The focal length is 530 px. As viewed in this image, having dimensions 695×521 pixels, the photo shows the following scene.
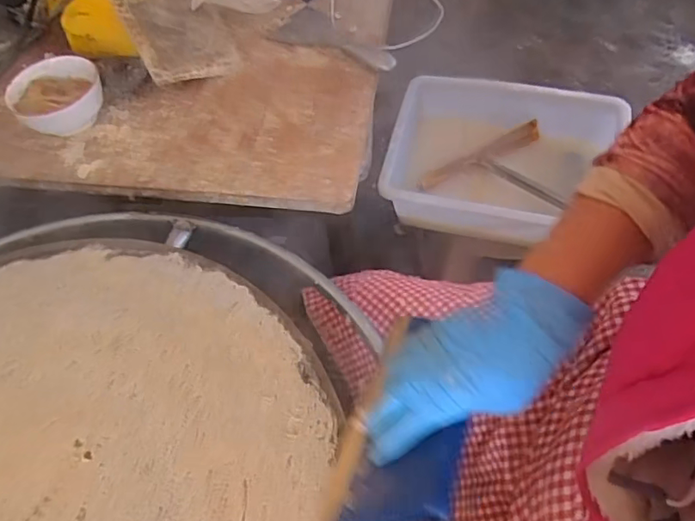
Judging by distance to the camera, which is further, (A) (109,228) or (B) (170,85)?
(B) (170,85)

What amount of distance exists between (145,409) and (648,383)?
411mm

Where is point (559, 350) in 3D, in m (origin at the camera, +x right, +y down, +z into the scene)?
(0.135, 0.057, 0.344)

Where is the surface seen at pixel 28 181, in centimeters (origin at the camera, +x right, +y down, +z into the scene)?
(-41.3, -10.3, 68.2)

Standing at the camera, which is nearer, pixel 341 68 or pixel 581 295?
pixel 581 295

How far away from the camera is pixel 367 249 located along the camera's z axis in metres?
1.283

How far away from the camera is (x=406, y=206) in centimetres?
80.3

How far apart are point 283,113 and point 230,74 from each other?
124mm

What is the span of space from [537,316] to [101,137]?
0.615 m

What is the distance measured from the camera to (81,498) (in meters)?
0.447

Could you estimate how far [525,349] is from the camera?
1.144ft

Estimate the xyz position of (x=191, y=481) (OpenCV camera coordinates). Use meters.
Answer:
(-0.129, 0.181, 0.447)

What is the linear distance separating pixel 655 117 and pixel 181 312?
1.454 ft

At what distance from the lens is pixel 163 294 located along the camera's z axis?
1.798 feet

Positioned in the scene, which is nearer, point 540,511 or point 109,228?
point 540,511

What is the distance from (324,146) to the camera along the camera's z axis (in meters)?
0.664

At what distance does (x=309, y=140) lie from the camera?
673mm

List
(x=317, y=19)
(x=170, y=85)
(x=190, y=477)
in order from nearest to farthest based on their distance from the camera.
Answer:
(x=190, y=477)
(x=170, y=85)
(x=317, y=19)

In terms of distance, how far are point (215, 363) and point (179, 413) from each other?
53mm

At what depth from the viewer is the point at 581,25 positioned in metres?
1.503

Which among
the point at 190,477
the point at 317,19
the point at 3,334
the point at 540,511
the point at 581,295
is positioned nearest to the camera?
the point at 581,295

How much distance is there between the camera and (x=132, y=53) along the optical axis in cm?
78.2

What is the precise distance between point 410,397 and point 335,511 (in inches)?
5.07
